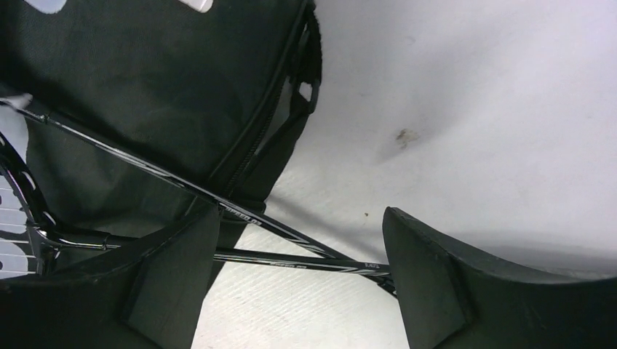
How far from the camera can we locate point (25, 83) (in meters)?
0.13

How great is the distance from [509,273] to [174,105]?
13.4 cm

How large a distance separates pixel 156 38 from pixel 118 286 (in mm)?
98

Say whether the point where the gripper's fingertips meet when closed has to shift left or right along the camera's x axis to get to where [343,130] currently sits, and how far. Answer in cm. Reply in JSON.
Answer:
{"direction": "right", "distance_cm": 2.1}

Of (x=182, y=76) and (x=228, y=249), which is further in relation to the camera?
(x=228, y=249)

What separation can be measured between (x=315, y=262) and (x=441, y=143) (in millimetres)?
99

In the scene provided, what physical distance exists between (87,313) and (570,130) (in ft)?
0.76

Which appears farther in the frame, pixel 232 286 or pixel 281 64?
pixel 232 286

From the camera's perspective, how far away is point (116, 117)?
0.14 metres

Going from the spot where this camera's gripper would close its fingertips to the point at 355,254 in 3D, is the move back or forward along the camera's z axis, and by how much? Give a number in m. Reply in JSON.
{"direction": "forward", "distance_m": 0.050}

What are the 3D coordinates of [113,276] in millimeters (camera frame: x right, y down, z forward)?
(-42, 22, 68)

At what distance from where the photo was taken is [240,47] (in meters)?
0.13

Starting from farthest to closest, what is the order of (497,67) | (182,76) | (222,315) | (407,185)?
(222,315)
(407,185)
(497,67)
(182,76)

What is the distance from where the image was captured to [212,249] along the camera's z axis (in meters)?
0.14

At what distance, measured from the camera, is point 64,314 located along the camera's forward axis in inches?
2.13

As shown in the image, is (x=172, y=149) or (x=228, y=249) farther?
(x=228, y=249)

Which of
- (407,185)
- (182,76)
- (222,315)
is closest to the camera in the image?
(182,76)

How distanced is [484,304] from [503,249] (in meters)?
0.18

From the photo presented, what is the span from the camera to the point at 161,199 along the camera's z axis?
0.16 m

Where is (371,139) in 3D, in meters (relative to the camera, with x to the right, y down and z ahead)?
(0.034, -0.018, 0.163)

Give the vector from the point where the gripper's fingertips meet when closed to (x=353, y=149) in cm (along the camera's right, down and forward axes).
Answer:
(2.7, -3.1, 1.5)

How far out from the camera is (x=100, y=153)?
0.467 feet

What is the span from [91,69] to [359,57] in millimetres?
113

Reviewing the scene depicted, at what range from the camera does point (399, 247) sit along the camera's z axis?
0.13 m

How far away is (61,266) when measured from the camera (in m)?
0.17

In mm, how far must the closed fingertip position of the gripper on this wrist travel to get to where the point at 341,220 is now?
44

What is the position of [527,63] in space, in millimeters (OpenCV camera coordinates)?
(109, -55, 154)
